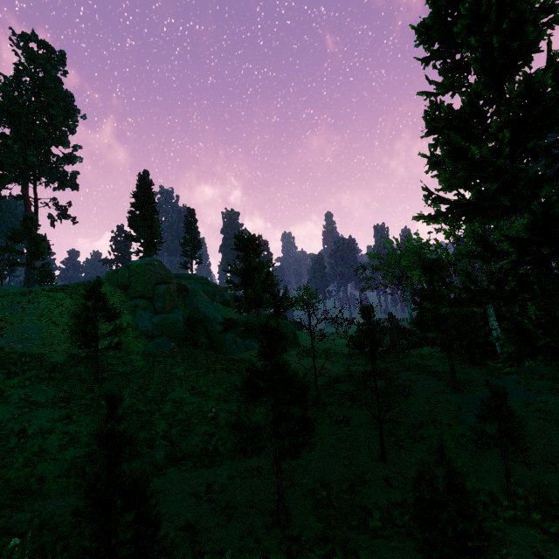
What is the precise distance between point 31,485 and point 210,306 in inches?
969

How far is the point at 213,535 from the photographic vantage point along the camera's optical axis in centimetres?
789

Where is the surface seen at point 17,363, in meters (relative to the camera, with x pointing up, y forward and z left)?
(-5.10, 16.92, 15.89)

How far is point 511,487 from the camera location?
392 inches

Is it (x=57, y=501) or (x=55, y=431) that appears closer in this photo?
(x=57, y=501)

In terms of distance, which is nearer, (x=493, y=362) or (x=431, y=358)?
(x=493, y=362)

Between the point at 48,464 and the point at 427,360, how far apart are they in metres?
29.6

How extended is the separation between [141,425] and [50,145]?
51.6m

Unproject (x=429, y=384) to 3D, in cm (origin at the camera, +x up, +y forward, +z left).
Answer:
(-747, 1984, -1064)

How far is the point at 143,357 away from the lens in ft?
72.2

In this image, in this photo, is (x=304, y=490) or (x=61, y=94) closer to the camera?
(x=304, y=490)

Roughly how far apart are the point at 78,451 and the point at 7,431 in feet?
11.6

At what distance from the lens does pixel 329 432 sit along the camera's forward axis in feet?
47.9

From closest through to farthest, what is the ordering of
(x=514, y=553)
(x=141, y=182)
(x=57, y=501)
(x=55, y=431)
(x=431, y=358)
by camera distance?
(x=514, y=553) → (x=57, y=501) → (x=55, y=431) → (x=431, y=358) → (x=141, y=182)

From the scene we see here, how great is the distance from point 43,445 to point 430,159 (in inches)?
826

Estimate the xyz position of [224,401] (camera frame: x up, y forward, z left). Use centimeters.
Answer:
(-727, 1667, 326)

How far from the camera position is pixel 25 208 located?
1593 inches

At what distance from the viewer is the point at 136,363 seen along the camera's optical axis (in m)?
20.5

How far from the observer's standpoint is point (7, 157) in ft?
131

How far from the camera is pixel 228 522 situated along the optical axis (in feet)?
27.8

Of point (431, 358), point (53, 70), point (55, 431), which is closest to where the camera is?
point (55, 431)

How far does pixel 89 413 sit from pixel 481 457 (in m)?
18.2

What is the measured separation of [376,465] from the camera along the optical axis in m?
11.9
